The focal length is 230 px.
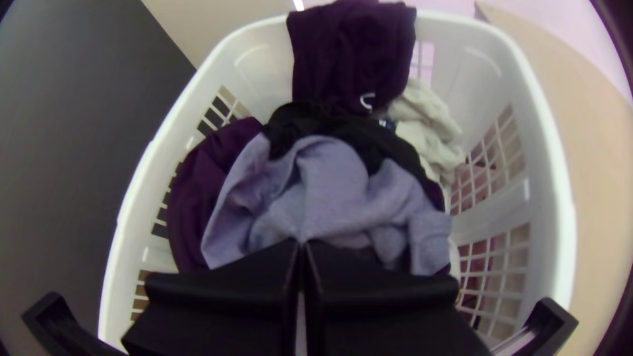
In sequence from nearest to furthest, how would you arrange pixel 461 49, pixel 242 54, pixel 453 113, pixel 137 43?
pixel 461 49 → pixel 453 113 → pixel 242 54 → pixel 137 43

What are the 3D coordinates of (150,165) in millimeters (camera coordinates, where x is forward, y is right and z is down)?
(226, -178, -20)

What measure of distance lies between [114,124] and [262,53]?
1.981 ft

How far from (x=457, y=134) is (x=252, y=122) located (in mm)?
268

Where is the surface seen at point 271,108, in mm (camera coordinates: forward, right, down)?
(358, -48, -121)

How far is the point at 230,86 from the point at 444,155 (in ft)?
1.065

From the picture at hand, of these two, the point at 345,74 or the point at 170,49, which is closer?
the point at 345,74

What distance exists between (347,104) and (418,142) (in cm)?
10.9

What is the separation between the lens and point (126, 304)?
7.46 inches

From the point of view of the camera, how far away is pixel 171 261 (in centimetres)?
25.5

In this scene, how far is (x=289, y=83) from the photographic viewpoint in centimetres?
31.7

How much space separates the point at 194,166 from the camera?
0.232 metres

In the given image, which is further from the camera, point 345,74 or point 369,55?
point 345,74

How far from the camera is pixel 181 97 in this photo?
258 millimetres

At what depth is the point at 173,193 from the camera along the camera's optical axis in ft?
0.767

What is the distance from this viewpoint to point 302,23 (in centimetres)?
24.4

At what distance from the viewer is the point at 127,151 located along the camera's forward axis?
60.9cm
